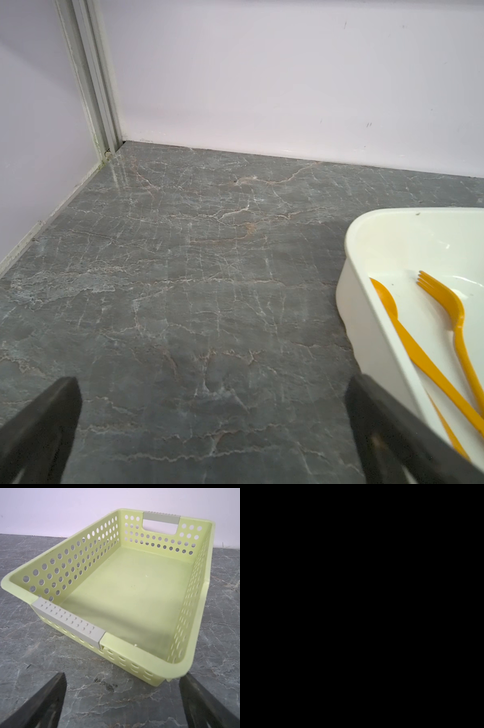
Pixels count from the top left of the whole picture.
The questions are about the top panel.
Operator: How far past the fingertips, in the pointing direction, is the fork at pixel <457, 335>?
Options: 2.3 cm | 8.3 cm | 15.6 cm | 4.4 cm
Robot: 8.3 cm
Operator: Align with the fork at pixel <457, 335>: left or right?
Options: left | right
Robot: right
